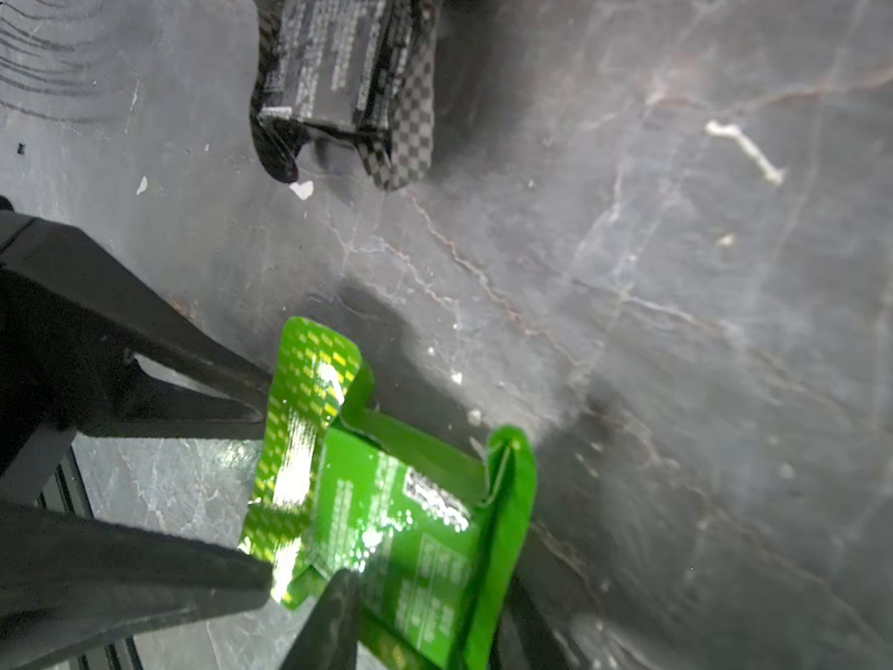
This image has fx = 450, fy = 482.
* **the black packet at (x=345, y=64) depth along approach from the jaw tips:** 6.2 cm
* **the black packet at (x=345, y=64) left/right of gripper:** Left
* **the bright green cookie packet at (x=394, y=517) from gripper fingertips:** 1.7 cm
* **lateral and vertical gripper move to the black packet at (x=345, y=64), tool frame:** 2.0 cm to the left, 9.2 cm up
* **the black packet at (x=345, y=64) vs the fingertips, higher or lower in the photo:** Higher
